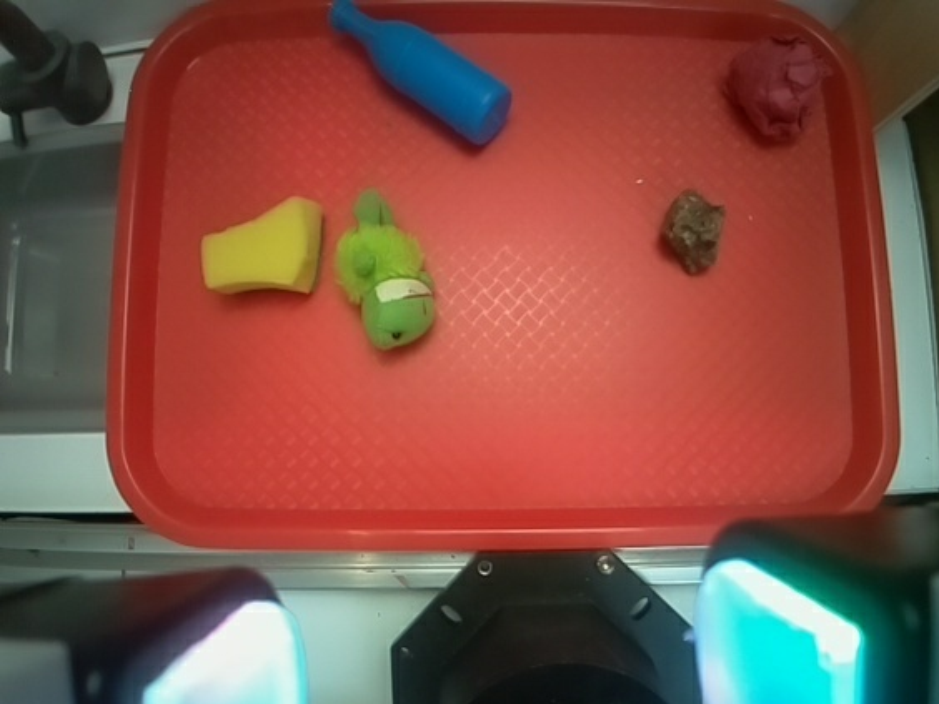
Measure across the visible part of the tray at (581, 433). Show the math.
Physical size ~ 41.2 cm
Edges: (115, 275), (888, 275)
Apparent size = 888 - 115 = 773 px
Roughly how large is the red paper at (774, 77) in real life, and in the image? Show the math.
Physical size ~ 4.9 cm
Edges: (749, 126), (796, 36)
Apparent size = sqrt((796 - 749)**2 + (126 - 36)**2) = 102 px
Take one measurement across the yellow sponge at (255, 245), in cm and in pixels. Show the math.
Physical size ~ 6.3 cm
Edges: (200, 245), (320, 245)
Apparent size = 320 - 200 = 120 px
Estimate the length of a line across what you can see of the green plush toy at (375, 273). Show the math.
Physical size ~ 4.3 cm
Edges: (343, 291), (419, 250)
Apparent size = sqrt((419 - 343)**2 + (291 - 250)**2) = 86 px
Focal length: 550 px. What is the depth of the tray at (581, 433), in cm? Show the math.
Depth = focal length * physical size / apparent size = 550 * 41.2 / 773 = 29.3 cm
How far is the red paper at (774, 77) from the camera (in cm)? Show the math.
Depth = focal length * physical size / apparent size = 550 * 4.9 / 102 = 26.4 cm
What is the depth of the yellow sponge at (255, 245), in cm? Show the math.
Depth = focal length * physical size / apparent size = 550 * 6.3 / 120 = 28.9 cm
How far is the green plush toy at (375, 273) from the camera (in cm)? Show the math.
Depth = focal length * physical size / apparent size = 550 * 4.3 / 86 = 27.5 cm
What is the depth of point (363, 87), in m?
0.30
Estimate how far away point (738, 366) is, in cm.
29.4
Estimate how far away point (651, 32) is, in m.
0.30
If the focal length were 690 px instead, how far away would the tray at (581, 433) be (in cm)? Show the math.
Depth = focal length * physical size / apparent size = 690 * 41.2 / 773 = 36.8 cm
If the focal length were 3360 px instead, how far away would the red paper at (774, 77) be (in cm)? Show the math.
Depth = focal length * physical size / apparent size = 3360 * 4.9 / 102 = 161.4 cm
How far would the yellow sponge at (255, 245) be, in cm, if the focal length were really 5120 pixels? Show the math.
Depth = focal length * physical size / apparent size = 5120 * 6.3 / 120 = 268.8 cm
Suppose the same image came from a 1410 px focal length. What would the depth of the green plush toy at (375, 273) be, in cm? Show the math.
Depth = focal length * physical size / apparent size = 1410 * 4.3 / 86 = 70.5 cm
